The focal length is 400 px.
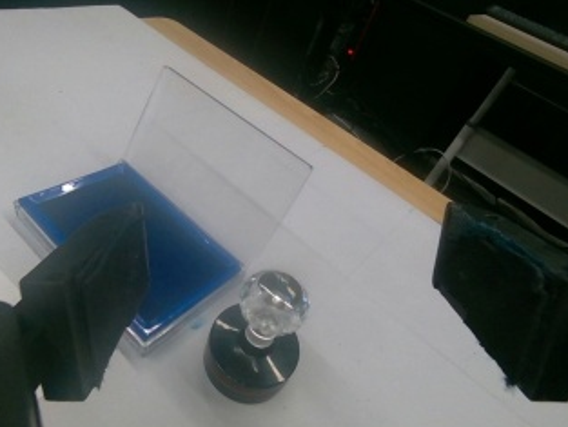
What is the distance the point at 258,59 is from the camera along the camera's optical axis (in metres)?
1.530

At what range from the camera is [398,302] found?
1.033 ft

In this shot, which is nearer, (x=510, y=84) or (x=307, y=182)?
(x=307, y=182)

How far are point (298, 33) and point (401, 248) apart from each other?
1.345m

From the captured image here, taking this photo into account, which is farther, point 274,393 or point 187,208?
point 187,208

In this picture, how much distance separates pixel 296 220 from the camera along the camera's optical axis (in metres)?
0.349

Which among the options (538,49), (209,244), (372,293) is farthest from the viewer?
(538,49)

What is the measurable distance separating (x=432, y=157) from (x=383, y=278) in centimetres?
156.8

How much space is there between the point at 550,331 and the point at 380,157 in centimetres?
47.3

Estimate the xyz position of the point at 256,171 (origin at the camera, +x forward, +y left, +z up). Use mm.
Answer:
(267, 19, 28)

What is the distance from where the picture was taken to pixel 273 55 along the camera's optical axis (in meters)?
1.536

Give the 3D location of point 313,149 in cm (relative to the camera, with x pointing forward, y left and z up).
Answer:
(44.5, -3.2, 7.1)

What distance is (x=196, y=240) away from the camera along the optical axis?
27.4 cm

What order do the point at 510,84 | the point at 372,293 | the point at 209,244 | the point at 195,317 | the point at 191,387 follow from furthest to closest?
the point at 510,84, the point at 372,293, the point at 209,244, the point at 195,317, the point at 191,387

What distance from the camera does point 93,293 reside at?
2.63 inches

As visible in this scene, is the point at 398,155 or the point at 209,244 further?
the point at 398,155

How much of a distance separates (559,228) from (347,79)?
3.762ft

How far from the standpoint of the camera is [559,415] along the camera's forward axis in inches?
11.30

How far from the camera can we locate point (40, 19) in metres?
0.468

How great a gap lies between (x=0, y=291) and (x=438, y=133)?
1.751m

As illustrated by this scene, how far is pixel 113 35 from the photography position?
0.497m

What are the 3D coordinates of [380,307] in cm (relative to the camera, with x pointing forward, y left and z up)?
(30.4, -7.3, -7.2)

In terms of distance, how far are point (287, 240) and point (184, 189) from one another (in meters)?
0.093
